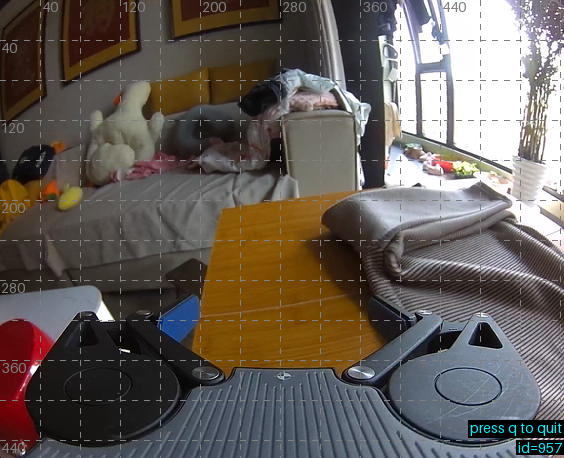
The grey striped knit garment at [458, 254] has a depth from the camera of 24.8 centimetres.
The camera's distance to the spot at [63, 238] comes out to 84.3 centimetres.
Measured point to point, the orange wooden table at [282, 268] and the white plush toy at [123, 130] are 132.3 centimetres apart.
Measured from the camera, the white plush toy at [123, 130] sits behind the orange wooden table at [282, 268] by 84.4 centimetres.
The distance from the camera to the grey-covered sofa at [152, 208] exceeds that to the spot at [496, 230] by 56.7 centimetres.
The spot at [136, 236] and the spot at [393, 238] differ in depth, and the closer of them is the spot at [393, 238].
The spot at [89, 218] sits 84.4 centimetres from the camera.
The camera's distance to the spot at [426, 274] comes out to 22.3 centimetres.
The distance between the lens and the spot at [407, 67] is 288.8 centimetres.
